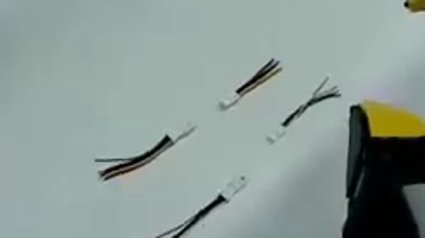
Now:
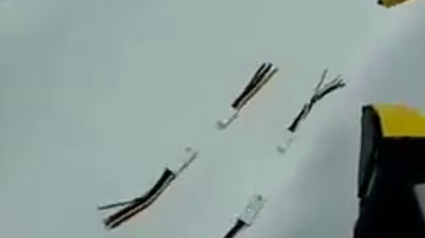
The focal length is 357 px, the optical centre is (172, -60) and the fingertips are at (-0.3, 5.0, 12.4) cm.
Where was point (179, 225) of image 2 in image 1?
[166, 188]
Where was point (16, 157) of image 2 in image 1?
[25, 102]
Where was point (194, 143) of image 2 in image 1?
[194, 118]
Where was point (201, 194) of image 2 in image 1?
[192, 165]
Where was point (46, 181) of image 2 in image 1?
[51, 127]
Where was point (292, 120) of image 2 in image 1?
[286, 117]
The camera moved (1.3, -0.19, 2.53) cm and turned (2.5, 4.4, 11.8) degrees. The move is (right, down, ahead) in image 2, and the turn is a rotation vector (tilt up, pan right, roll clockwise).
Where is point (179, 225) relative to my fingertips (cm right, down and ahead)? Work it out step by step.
Same point in image 1: (166, 188)
Lens distortion: too large to triangulate
Depth ≈ 19.9 cm
Right of the camera ≈ 0.5 cm
Down from the camera ≈ 20.7 cm
From the fingertips = (right, down, depth) − fingertips = (0.5, 20.7, 19.9) − (-0.3, 5.0, 12.4) = (0.8, 15.7, 7.5) cm
Is that point where the fingertips would close? no
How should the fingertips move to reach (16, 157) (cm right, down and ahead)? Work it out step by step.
Same point in image 1: (25, 102)
Lens distortion: too large to triangulate
Depth ≈ 25.0 cm
Right of the camera ≈ -13.8 cm
Down from the camera ≈ 19.1 cm
From the fingertips = (right, down, depth) − fingertips = (-13.8, 19.1, 25.0) − (-0.3, 5.0, 12.4) = (-13.5, 14.1, 12.6) cm
Is that point where the fingertips would close? no
